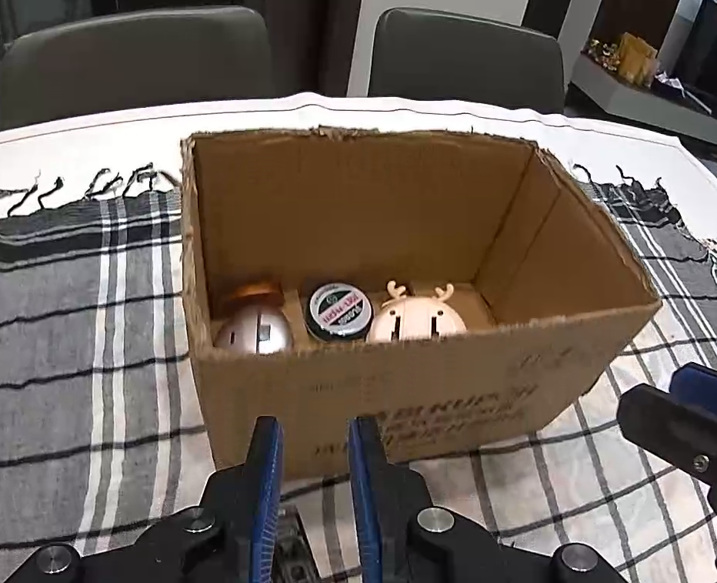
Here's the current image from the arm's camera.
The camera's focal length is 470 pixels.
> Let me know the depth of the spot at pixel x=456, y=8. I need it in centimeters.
131.2 centimeters
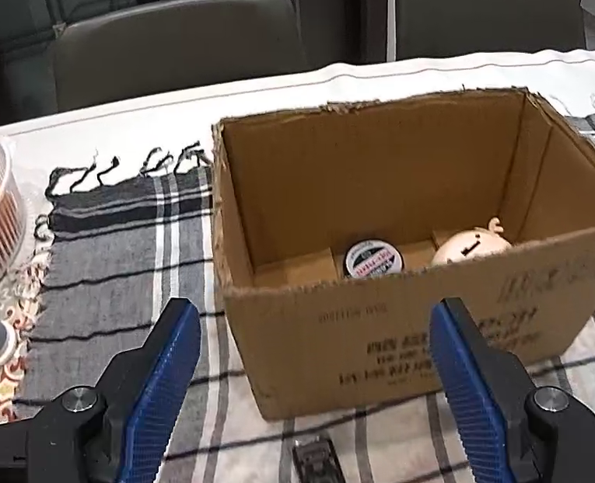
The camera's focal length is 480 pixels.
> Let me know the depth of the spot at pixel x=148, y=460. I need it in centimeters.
8.1 centimeters
